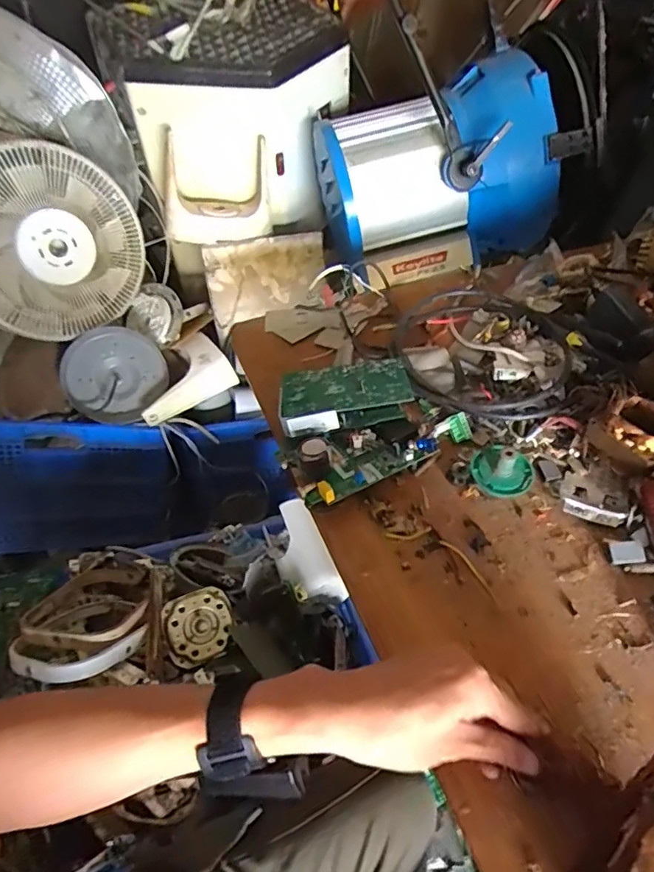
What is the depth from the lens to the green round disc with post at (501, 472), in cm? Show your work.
Edges: (469, 472), (534, 472)
Physical size across the view ~ 6.9 cm
Apparent size = 534 - 469 = 65 px
Focal length ~ 550 px
Distance from the camera = focal length * physical size / apparent size = 550 * 6.9 / 65 = 58.4 cm
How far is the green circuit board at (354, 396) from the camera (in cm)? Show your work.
Edges: (278, 410), (413, 387)
Physical size across the view ~ 15.9 cm
Apparent size = sqrt((413 - 278)**2 + (410 - 387)**2) = 137 px
Distance from the camera = focal length * physical size / apparent size = 550 * 15.9 / 137 = 63.8 cm
